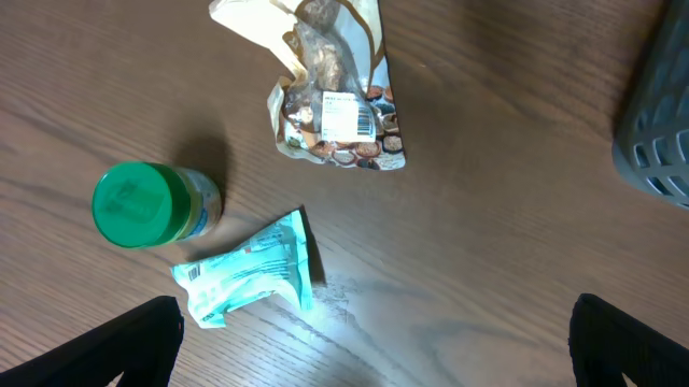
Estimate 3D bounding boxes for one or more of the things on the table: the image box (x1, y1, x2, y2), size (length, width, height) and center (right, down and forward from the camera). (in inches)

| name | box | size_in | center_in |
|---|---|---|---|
| jar with green lid | [92, 162, 222, 248] | [2.6, 2.4, 3.4] | [-5.9, 0.4, 11.7] |
| light blue plastic packet | [171, 210, 313, 328] | [4.8, 3.1, 1.8] | [-3.2, 3.0, 12.2] |

